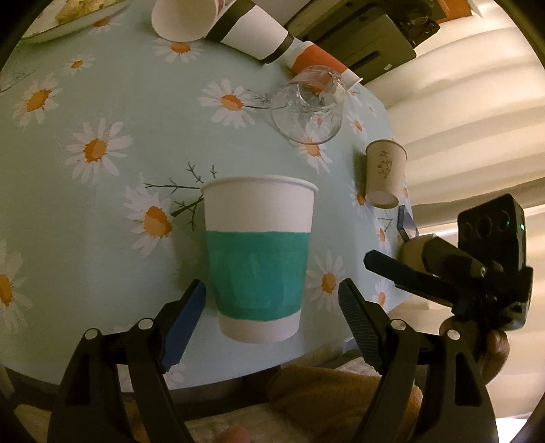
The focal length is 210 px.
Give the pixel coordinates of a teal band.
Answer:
(257, 258)

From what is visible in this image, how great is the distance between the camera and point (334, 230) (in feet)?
0.757

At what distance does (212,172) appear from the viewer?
157 millimetres

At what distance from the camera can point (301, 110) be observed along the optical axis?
0.711 ft

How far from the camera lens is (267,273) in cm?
10.3

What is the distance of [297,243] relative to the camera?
11.0 cm

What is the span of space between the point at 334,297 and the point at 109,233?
0.715 ft

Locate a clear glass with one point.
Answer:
(306,109)

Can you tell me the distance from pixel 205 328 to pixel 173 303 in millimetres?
61

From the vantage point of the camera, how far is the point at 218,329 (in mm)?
140

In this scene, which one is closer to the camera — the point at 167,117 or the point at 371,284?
the point at 167,117

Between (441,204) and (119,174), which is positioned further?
(441,204)

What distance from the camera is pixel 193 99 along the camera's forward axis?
0.502 ft

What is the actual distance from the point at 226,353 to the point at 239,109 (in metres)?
0.216

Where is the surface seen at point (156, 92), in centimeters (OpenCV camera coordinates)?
(-10.0, -11.7, 13.3)

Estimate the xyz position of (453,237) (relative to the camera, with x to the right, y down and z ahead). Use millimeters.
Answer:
(740, 40, 627)

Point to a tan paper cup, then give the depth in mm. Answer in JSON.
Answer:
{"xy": [385, 177], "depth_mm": 247}

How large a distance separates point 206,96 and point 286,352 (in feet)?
0.819

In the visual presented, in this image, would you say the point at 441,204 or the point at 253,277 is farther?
the point at 441,204

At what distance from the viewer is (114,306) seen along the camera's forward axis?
0.330ft
